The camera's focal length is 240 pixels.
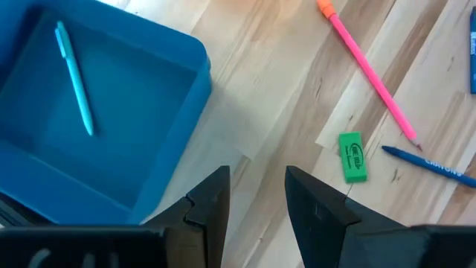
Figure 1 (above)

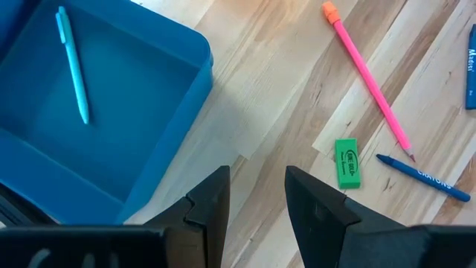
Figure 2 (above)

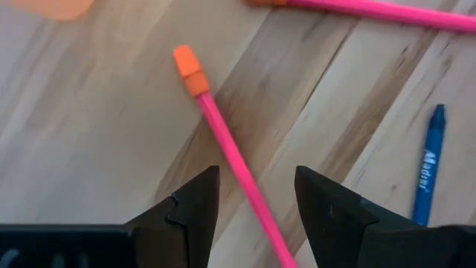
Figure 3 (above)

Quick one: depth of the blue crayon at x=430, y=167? 13.8 cm
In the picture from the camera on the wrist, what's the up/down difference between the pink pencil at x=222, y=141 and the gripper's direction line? 1.0 cm up
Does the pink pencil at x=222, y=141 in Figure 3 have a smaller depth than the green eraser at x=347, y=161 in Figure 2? yes
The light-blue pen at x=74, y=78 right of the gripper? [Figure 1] no
